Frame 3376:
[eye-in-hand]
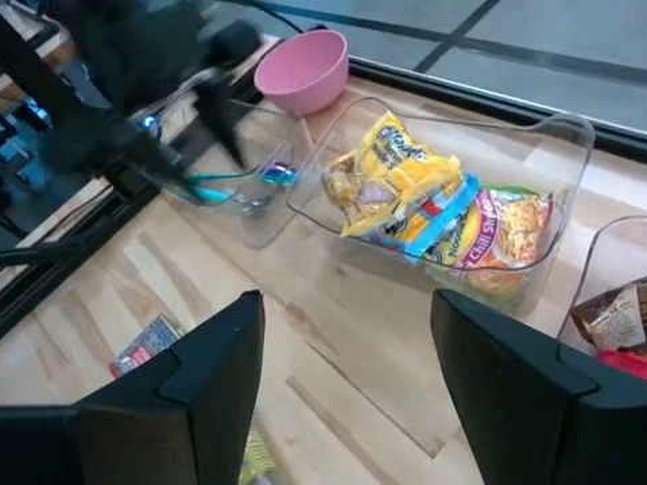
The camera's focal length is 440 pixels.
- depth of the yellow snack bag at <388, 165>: 427 mm
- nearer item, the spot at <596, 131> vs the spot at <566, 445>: the spot at <566, 445>
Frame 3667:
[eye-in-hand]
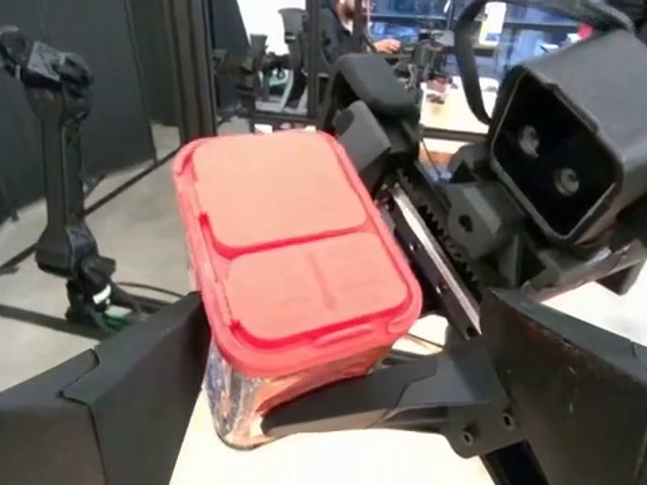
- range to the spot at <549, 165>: 126 mm
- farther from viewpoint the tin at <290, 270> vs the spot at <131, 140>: the spot at <131, 140>
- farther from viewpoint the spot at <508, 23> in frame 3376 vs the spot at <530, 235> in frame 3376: the spot at <508, 23> in frame 3376
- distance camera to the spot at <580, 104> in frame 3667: 112 mm
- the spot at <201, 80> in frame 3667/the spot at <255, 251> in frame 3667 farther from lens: the spot at <201, 80> in frame 3667
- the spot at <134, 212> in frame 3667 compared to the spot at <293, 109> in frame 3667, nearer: the spot at <293, 109> in frame 3667
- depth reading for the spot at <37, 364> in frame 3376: 588 mm
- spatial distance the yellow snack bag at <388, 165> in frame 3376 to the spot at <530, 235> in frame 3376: 144 mm
